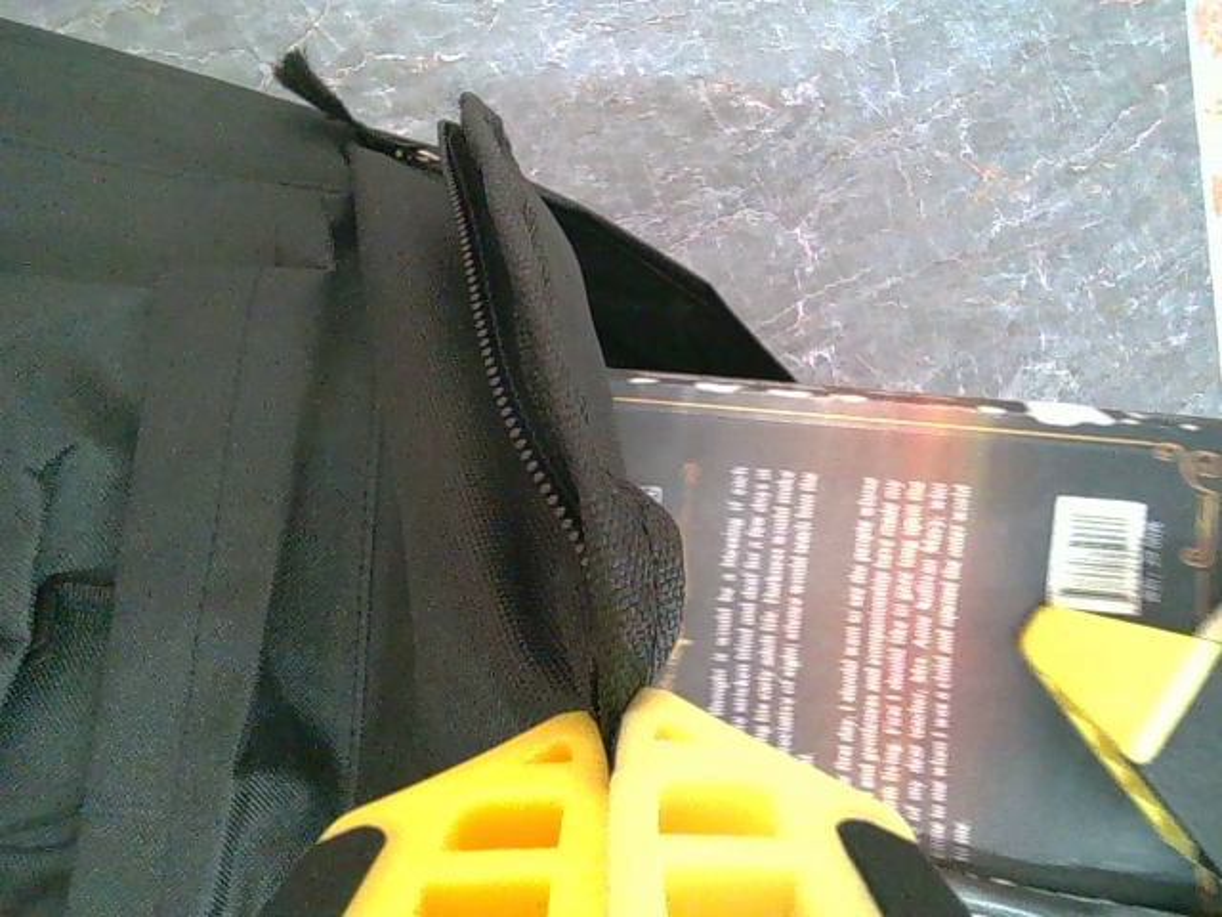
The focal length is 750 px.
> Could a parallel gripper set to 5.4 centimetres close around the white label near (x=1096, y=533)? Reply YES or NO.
YES
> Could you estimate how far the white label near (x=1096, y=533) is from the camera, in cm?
It's 20.2 centimetres away.
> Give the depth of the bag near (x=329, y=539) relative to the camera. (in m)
Depth: 0.234 metres.
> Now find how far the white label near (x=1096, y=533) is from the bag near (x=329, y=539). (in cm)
22.2 centimetres
